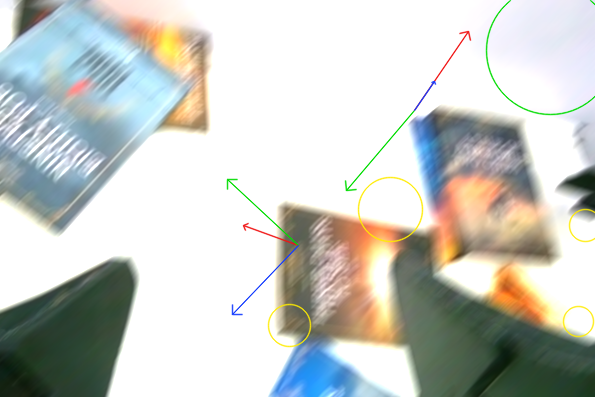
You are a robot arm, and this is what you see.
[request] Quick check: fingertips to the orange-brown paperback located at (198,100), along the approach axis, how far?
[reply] around 33.3cm
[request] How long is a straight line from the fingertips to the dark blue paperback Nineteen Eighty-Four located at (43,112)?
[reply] around 35.1cm
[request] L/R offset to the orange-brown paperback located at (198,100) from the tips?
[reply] 8.2cm left
